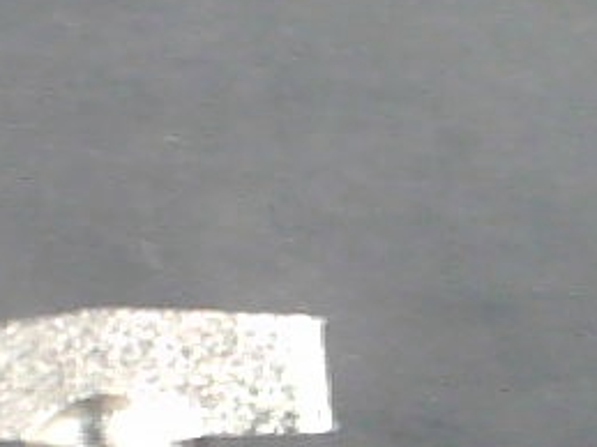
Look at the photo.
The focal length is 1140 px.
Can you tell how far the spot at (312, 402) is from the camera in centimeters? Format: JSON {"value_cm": 40.3}
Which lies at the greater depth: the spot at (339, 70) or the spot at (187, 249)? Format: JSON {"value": "spot at (339, 70)"}
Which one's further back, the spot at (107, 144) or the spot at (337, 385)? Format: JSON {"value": "spot at (107, 144)"}
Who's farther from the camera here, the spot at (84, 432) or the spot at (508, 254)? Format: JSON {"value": "spot at (508, 254)"}
